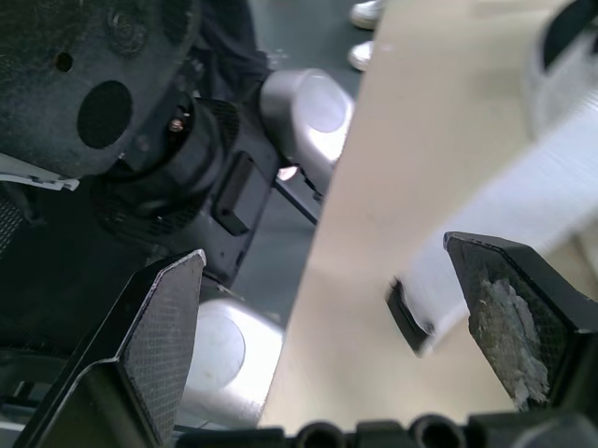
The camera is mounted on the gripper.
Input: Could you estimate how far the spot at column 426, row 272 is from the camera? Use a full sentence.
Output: The spot at column 426, row 272 is at a depth of 10.8 cm.
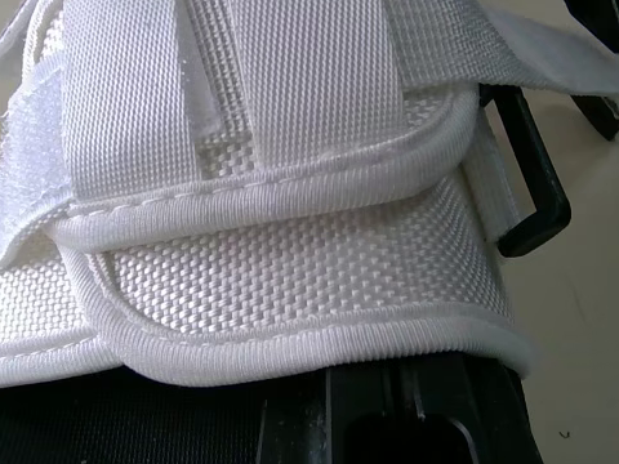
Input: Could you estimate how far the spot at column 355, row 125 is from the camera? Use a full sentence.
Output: The spot at column 355, row 125 is at a depth of 6.5 cm.
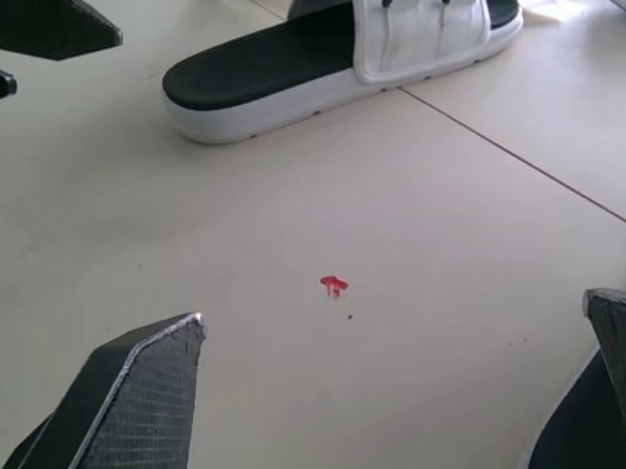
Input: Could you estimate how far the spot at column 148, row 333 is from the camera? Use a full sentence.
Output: The spot at column 148, row 333 is at a depth of 8.9 cm.
